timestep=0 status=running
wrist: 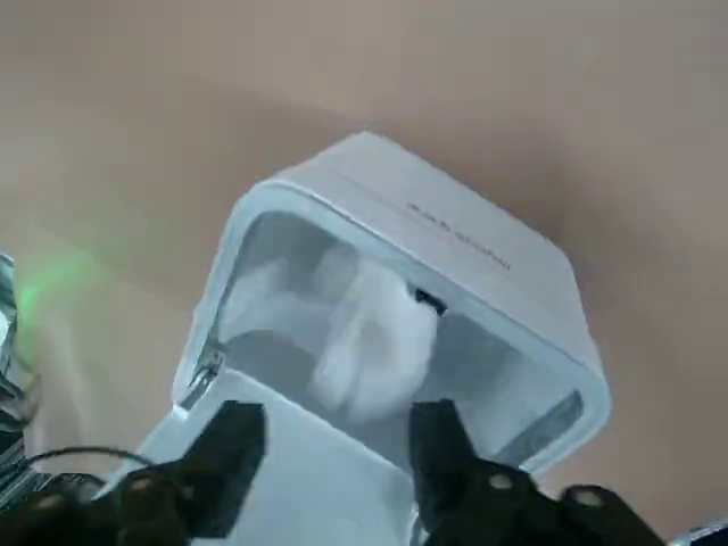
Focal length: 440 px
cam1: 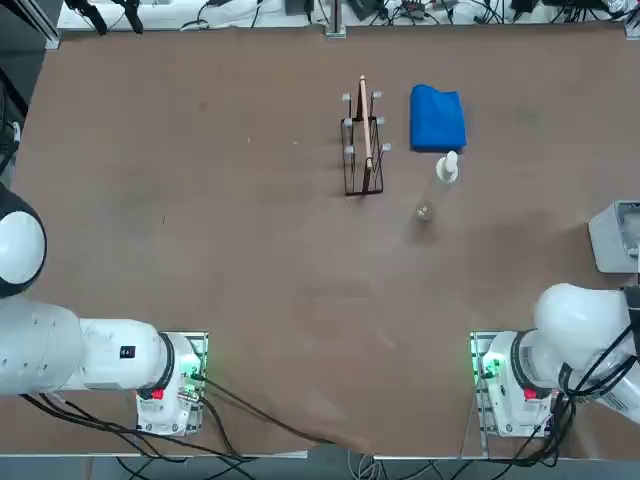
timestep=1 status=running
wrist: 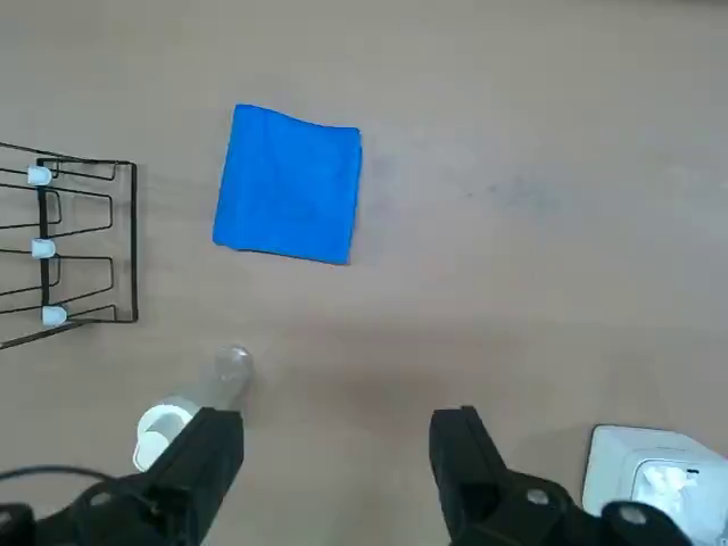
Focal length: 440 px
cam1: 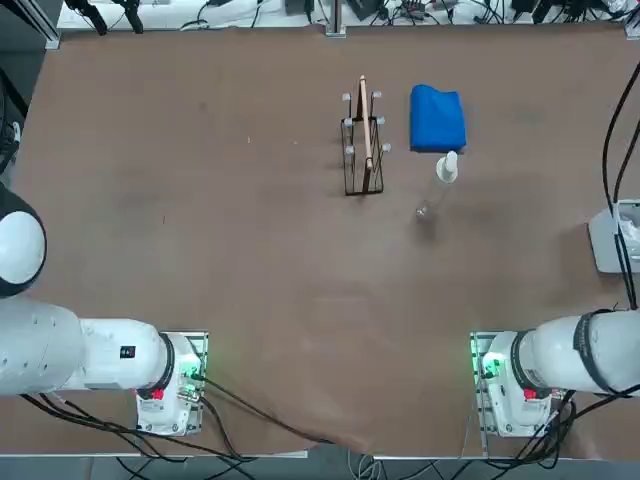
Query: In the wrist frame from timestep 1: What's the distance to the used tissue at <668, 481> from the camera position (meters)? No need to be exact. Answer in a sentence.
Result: Measured from the camera, the used tissue at <668, 481> is 0.55 metres away.
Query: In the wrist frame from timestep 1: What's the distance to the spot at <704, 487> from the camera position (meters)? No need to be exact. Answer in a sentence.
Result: The range from the camera to the spot at <704, 487> is 0.55 metres.
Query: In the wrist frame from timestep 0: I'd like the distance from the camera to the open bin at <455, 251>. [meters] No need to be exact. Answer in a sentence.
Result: The z-distance from the camera to the open bin at <455, 251> is 0.16 metres.
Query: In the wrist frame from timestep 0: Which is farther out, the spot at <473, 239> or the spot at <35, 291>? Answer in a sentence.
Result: Of the spot at <473, 239> and the spot at <35, 291>, the more remote from the camera is the spot at <35, 291>.
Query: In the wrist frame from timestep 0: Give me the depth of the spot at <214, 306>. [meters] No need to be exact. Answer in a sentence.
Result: The camera is separated from the spot at <214, 306> by 0.18 metres.
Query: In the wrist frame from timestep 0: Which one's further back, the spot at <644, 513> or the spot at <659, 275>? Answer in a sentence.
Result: Of the spot at <644, 513> and the spot at <659, 275>, the camera is farther from the spot at <644, 513>.
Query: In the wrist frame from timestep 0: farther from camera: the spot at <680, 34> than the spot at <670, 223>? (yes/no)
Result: No.
